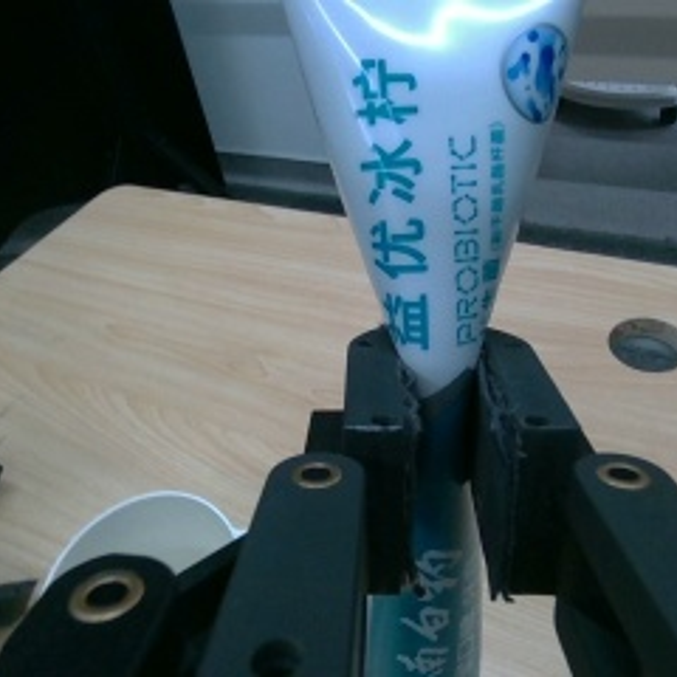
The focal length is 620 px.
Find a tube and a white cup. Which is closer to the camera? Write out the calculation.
Tube: pixel (435, 74), depth ≈ 6.9 cm
White cup: pixel (165, 526), depth ≈ 25.3 cm
Comparison: 6.9 < 25.3
Closer: tube
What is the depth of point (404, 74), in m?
0.070
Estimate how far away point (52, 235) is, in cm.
59.8
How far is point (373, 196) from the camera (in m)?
0.077
